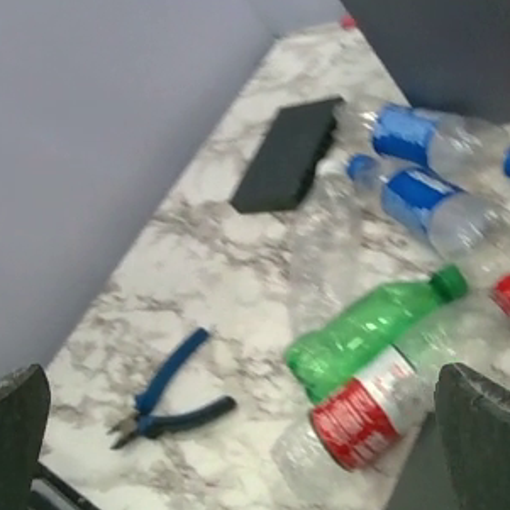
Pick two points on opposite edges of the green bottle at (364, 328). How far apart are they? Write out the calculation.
Actual span ≈ 15.6 cm
Endpoints: (297, 378), (448, 266)
Span in pixels = sqrt((448 - 297)^2 + (378 - 266)^2) = 188 px
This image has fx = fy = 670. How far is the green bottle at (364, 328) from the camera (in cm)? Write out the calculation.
Depth = focal length * actual span / span in pixels = 670 * 15.6 / 188 = 55.6 cm
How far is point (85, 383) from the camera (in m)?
0.793
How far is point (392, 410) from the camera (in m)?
0.469
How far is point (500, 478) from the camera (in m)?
0.109
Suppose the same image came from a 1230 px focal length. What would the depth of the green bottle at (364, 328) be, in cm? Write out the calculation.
Depth = focal length * actual span / span in pixels = 1230 * 15.6 / 188 = 102.1 cm
